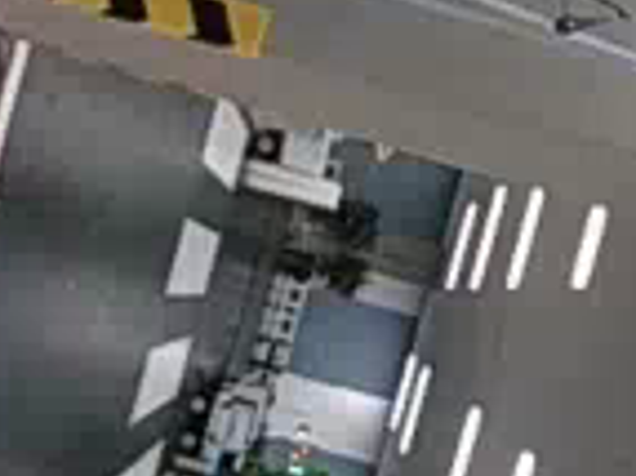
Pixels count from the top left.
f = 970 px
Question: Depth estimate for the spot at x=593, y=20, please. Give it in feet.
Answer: 6.1 feet

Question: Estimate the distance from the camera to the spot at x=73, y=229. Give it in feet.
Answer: 13.7 feet

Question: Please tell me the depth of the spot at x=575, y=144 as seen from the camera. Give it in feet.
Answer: 7.0 feet

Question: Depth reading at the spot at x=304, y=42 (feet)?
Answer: 6.9 feet

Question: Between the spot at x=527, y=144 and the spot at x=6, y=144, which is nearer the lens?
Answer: the spot at x=527, y=144

